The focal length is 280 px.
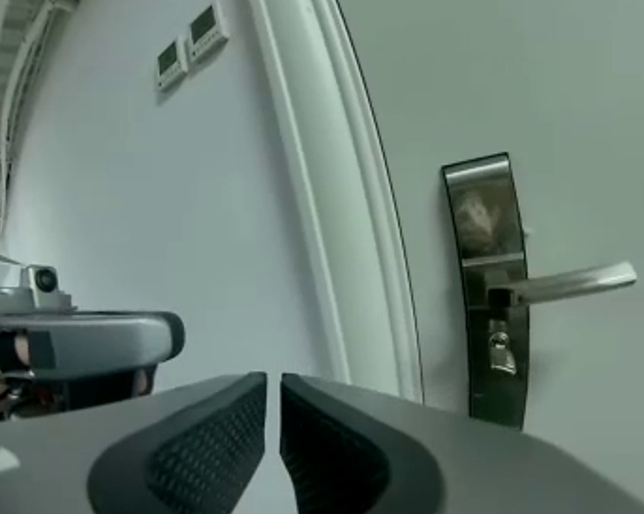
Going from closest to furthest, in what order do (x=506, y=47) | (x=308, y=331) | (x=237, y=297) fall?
(x=506, y=47) < (x=308, y=331) < (x=237, y=297)

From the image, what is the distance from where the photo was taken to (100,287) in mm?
763

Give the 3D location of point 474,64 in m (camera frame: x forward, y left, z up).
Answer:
(0.251, -0.169, 0.200)

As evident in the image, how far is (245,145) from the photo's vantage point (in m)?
0.40

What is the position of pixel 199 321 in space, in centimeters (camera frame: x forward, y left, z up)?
(53.1, 24.2, -13.3)

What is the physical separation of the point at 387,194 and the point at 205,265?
0.34m

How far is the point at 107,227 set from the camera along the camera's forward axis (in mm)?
663

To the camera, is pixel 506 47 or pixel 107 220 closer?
pixel 506 47

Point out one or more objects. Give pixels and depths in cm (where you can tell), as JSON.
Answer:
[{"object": "lever", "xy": [569, 284]}, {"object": "small key", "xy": [500, 349], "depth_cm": 29.4}]

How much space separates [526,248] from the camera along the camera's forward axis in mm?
272

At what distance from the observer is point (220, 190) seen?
43.9 cm

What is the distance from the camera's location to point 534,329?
0.28 m

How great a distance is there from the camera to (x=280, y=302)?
427 mm

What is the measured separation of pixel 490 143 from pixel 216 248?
426mm

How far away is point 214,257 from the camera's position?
0.47 m

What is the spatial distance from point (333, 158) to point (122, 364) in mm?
300

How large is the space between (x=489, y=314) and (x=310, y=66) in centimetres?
36.2

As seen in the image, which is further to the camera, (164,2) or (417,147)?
(164,2)
